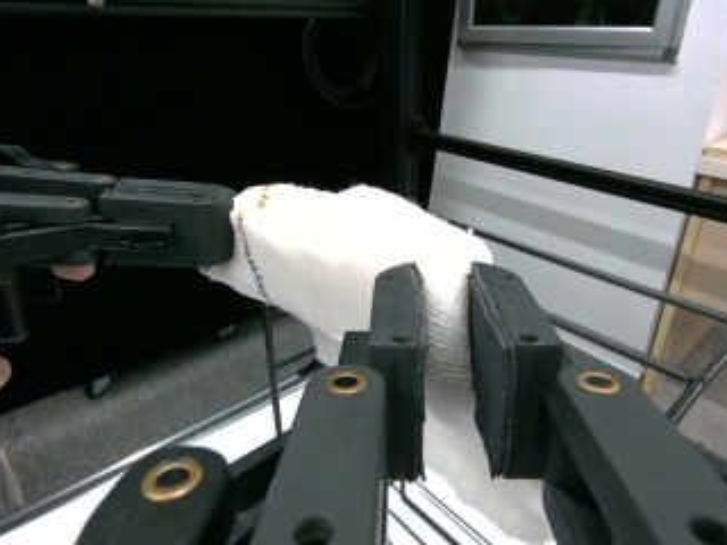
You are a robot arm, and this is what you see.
Question: What's the length of the vector from the spot at pixel 110,369 to the spot at pixel 194,412? I need it in m.
Answer: 0.27

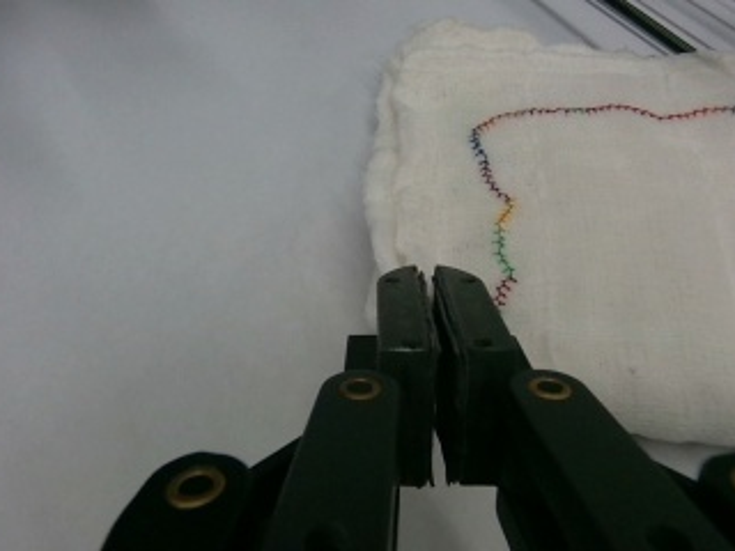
Question: What's the length of the vector from the spot at pixel 717,244 to the spot at pixel 384,200? I need it in m.
Answer: 0.09

